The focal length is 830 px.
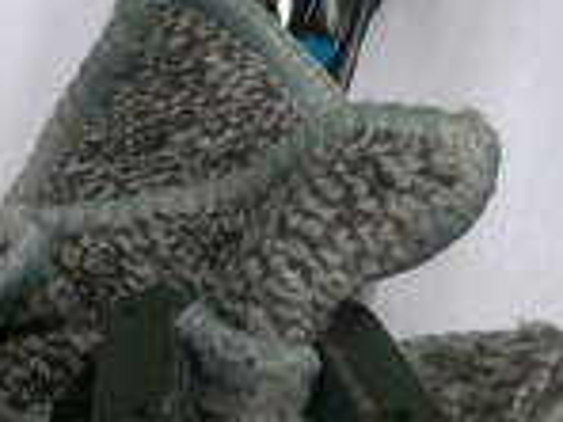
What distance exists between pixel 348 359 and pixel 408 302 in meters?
0.104

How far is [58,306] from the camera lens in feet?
0.368

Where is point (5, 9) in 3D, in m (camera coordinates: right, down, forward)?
(-0.071, -0.052, 0.212)

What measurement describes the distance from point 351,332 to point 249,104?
1.61 inches

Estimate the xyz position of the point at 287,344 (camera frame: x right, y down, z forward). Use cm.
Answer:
(0.0, 1.5, 9.5)

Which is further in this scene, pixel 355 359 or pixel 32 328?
pixel 32 328

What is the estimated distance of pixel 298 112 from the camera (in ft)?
0.393

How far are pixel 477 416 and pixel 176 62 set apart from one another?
0.067 m

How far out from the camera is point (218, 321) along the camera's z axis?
0.317ft

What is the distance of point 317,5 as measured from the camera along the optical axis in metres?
0.152

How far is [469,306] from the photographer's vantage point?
0.193 metres

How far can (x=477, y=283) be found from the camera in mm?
196

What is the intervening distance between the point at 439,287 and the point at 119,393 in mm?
126

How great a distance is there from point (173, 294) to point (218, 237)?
0.44 inches

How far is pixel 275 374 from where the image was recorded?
0.092 m

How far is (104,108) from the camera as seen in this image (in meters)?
0.130

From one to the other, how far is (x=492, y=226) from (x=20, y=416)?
0.133 m

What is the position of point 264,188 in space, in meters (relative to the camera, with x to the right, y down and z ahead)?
(-0.003, -0.003, 0.113)

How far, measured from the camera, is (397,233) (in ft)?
0.325
